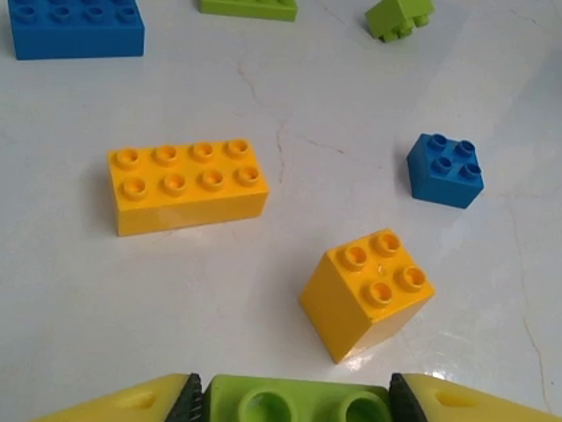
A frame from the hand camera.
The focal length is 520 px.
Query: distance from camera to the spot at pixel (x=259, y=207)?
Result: approximately 234 millimetres
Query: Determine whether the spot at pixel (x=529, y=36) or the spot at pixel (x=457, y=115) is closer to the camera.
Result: the spot at pixel (x=457, y=115)
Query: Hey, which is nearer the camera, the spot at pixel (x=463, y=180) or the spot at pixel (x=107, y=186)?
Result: the spot at pixel (x=107, y=186)
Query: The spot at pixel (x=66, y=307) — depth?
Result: approximately 193 millimetres
